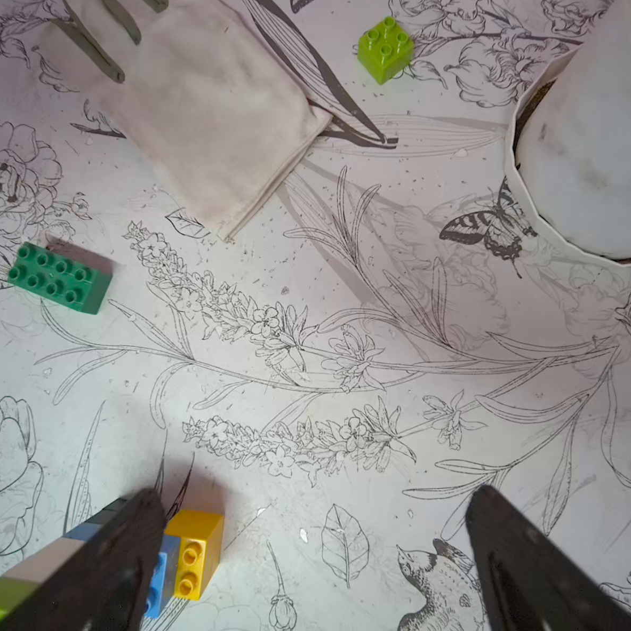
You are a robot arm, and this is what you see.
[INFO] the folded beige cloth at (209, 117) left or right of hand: Left
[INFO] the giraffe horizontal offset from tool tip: Left: 74 mm
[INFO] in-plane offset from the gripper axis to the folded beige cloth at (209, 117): Left: 89 mm; up: 84 mm
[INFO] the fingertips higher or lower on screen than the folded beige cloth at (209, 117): Lower
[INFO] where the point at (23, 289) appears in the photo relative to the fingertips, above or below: Above
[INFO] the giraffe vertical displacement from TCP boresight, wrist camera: Down: 132 mm
